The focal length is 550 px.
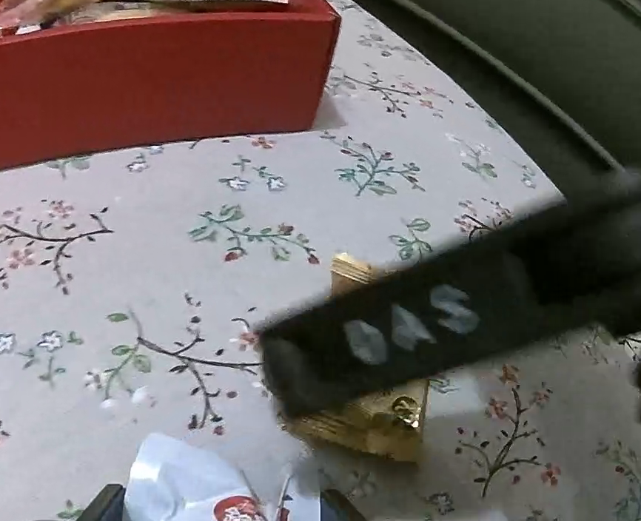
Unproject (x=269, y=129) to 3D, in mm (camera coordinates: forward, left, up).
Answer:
(276, 24, 67)

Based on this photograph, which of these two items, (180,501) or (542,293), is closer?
(542,293)

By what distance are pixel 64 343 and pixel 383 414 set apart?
116mm

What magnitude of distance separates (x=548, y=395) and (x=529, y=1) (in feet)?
1.003

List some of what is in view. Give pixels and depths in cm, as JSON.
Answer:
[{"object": "red box", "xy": [41, 79], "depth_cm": 20.2}, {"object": "gold packet", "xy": [374, 428], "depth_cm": 17.6}]

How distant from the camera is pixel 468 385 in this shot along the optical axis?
214 mm

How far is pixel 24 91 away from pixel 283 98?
0.394 ft

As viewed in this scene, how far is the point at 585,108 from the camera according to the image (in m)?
0.379

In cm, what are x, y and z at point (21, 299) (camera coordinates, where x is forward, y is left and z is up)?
(19.1, 11.5, -1.2)

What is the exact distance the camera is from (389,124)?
12.15 inches

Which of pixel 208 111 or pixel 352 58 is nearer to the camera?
pixel 208 111

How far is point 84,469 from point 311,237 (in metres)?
0.134

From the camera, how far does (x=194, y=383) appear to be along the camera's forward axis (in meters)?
0.187

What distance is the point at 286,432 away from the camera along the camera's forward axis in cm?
18.5

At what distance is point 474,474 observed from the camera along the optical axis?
191 mm

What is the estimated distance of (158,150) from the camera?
255 millimetres

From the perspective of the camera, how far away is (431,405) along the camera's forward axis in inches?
8.04
